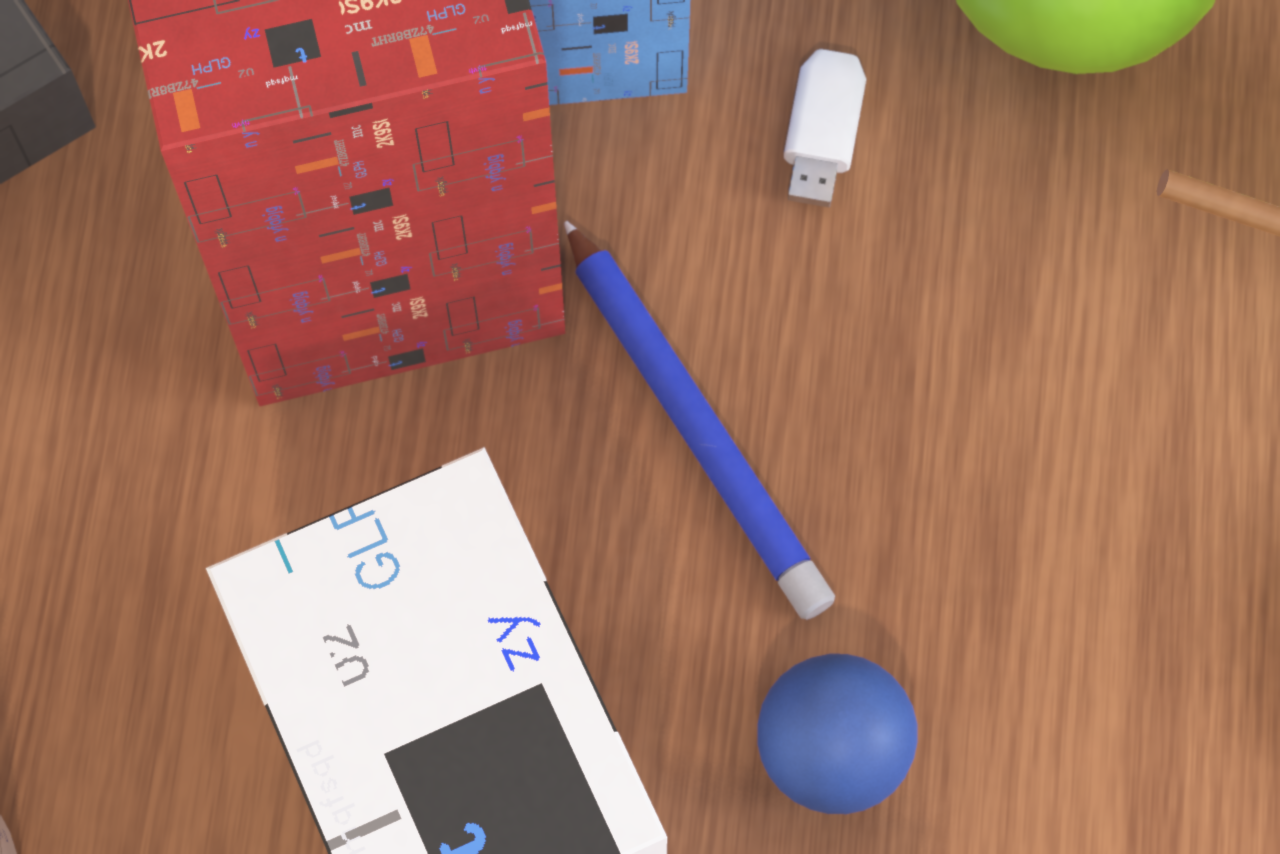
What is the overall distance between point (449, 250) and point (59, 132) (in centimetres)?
14.7

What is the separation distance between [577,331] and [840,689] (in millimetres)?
136

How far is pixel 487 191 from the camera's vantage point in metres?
0.665

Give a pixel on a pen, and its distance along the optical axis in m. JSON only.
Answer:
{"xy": [700, 428], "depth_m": 0.746}

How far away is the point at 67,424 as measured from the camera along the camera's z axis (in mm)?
757

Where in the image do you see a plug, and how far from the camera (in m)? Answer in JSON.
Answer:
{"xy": [823, 124], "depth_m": 0.776}

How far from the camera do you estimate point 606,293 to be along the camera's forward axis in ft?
2.490

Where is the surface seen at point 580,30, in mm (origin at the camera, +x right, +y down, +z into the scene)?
(-16, -107, 747)

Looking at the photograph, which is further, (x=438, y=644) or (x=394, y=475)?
(x=394, y=475)

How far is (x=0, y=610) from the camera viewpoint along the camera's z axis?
0.740m

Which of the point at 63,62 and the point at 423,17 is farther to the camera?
the point at 63,62

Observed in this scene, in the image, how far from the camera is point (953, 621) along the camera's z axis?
0.739 meters

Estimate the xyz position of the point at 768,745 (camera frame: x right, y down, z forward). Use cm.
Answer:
(3.2, 8.0, 69.9)

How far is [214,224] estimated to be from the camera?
0.643 m

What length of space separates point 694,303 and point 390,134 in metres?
0.165

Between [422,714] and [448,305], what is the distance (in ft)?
0.573

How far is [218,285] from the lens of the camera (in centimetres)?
67.6

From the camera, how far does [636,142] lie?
2.575 feet

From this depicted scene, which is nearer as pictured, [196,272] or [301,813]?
[301,813]
